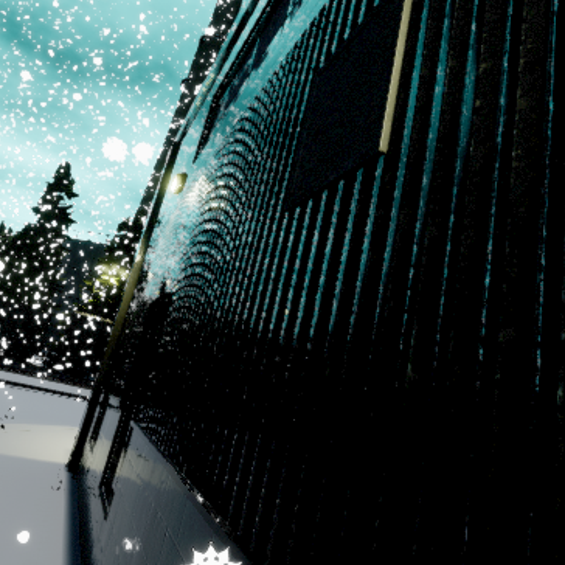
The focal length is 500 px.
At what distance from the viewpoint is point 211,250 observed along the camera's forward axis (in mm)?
4684

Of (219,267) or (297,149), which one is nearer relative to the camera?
(297,149)

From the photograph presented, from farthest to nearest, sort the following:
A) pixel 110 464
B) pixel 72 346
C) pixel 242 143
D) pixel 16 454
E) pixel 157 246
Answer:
pixel 72 346
pixel 16 454
pixel 157 246
pixel 110 464
pixel 242 143

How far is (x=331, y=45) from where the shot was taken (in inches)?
123

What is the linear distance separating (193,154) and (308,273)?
691 cm

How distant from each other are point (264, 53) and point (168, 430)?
460 cm

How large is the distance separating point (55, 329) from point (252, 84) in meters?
50.8

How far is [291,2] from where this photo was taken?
549cm

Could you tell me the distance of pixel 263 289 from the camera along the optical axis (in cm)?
299

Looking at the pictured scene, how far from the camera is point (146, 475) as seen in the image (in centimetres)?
439

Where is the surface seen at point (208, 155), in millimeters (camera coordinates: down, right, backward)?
(-1833, -1060, -6817)

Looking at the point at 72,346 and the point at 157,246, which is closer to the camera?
the point at 157,246

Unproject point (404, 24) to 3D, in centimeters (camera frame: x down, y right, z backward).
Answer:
(-119, 55, -218)

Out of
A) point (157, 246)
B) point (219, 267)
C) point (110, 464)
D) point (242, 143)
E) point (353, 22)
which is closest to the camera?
point (353, 22)

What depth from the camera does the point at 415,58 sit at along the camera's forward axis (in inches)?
80.4

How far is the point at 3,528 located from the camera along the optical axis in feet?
21.5

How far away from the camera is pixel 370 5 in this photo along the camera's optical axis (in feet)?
8.84

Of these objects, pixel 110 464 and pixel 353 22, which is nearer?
pixel 353 22

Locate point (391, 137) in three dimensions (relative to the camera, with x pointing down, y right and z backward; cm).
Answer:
(-62, 45, -204)

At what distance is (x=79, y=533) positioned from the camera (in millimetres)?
7136

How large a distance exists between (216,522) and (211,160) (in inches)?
191

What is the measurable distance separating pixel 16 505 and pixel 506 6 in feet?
28.3

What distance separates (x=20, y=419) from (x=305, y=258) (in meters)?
17.2
